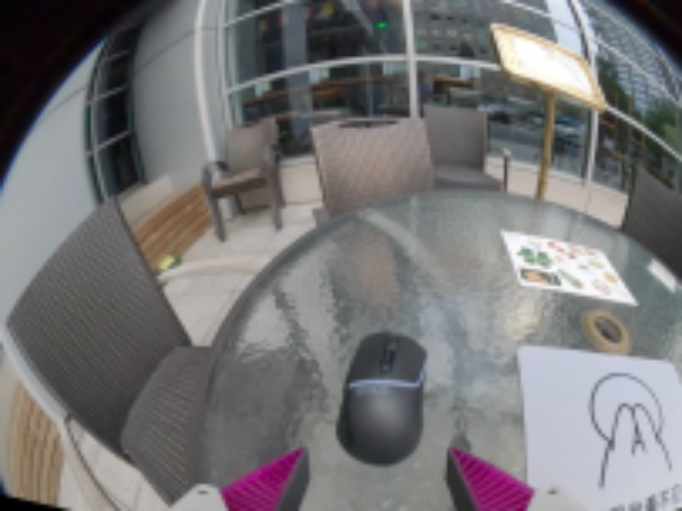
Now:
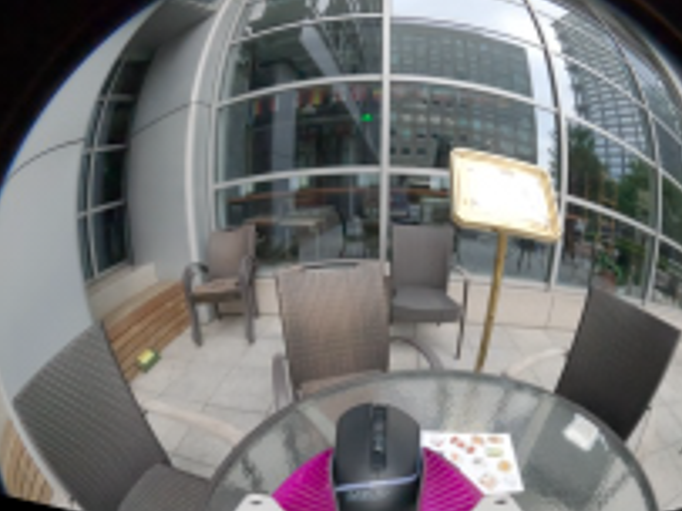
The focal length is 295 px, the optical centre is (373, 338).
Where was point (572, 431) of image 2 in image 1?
[655, 270]
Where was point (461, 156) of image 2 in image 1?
[502, 30]
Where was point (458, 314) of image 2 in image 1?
[499, 188]
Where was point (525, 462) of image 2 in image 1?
[625, 281]
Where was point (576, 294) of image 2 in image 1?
[611, 194]
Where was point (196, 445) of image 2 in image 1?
hidden
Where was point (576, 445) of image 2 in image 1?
[663, 282]
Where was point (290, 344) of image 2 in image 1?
[329, 200]
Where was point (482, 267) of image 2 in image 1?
[516, 156]
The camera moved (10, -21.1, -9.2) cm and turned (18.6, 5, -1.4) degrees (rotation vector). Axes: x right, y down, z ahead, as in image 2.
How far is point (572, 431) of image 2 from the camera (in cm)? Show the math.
Same point in image 1: (655, 270)
Lens distortion: too large to triangulate
Depth ≈ 54.3 cm
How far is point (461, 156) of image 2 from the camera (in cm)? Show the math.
Same point in image 1: (502, 30)
Lens distortion: too large to triangulate
Depth ≈ 90.9 cm
